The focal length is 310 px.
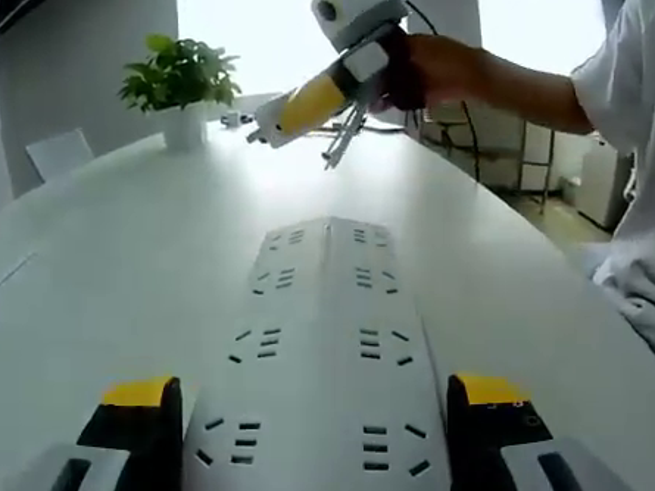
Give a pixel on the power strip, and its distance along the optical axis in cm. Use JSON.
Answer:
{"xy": [323, 356], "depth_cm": 11.7}

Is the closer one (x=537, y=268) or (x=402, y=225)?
(x=537, y=268)

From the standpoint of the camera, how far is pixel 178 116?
2.345ft

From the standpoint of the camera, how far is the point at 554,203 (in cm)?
216.7

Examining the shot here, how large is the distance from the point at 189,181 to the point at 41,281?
11.61 inches

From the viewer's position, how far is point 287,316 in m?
0.140

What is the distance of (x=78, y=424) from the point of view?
100 millimetres

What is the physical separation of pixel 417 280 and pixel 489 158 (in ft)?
8.028

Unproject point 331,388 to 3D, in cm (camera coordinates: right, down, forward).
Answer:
(0.2, 5.2, 10.4)

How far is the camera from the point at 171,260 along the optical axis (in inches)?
9.59

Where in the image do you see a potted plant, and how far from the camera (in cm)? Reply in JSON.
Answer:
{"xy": [178, 88], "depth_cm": 67.8}

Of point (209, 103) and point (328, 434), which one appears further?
point (209, 103)

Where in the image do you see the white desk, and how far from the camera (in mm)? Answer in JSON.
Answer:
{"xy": [87, 284], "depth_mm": 211}

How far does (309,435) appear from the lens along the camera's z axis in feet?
0.287

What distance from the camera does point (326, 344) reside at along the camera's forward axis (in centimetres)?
12.3

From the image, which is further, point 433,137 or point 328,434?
point 433,137

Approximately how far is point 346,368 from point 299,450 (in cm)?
3.8

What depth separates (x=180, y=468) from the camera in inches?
2.72

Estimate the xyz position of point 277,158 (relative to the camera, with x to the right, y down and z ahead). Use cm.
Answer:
(-9.2, -16.3, 56.1)

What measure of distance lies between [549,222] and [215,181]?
91.74 inches
